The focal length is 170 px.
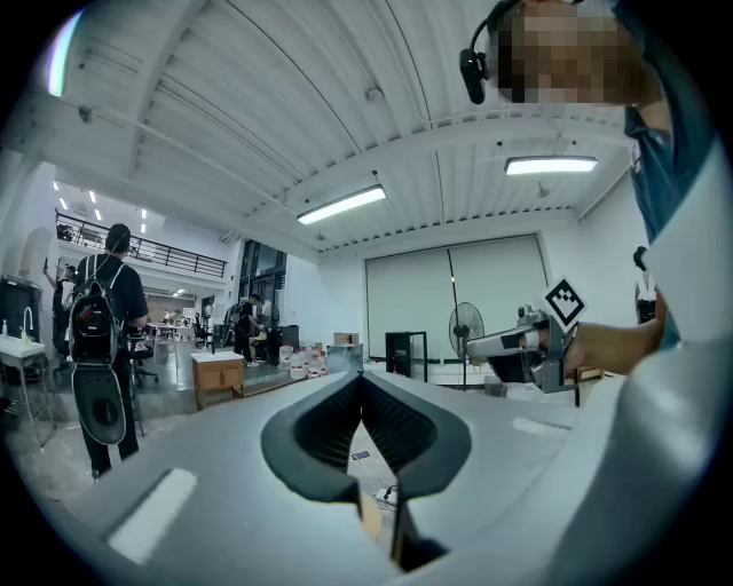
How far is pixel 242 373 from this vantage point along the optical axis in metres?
1.89

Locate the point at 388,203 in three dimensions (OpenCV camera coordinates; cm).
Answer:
(39.1, -129.8, 236.9)

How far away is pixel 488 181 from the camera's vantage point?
1763 mm

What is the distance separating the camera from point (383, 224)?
2.96 metres

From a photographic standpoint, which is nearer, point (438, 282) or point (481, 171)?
point (481, 171)

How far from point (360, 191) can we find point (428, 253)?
211.0 centimetres

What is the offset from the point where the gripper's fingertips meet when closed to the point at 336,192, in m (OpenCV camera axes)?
(-0.354, -1.358, 1.988)

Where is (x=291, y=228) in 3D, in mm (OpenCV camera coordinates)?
(-1282, -1139, 2904)

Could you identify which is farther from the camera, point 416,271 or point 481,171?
point 416,271

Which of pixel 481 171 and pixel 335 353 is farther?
pixel 335 353

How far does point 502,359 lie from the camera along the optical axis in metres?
0.21

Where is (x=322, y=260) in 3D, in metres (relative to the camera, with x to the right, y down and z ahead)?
(-0.985, -0.758, 4.167)

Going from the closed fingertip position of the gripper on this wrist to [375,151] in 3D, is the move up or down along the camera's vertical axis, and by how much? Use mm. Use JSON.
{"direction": "up", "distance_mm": 1438}

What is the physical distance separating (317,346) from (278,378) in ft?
3.91

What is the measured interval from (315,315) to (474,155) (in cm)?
408.0

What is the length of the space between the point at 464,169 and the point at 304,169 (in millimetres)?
1887

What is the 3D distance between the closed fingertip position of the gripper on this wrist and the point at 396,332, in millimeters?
2708

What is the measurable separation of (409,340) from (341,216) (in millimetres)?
2249

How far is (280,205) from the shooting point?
6.702ft

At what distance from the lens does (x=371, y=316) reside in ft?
11.80

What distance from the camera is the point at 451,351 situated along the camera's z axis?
112.42 inches

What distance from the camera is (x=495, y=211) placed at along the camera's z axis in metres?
2.40

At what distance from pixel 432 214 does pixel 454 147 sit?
144.9cm

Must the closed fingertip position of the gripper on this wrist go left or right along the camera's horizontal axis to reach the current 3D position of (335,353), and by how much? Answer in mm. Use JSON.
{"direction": "left", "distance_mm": 501}

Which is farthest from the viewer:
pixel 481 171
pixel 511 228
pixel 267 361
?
pixel 267 361

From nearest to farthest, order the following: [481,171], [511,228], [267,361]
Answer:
[481,171]
[511,228]
[267,361]

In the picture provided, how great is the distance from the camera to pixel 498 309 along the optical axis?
8.578ft
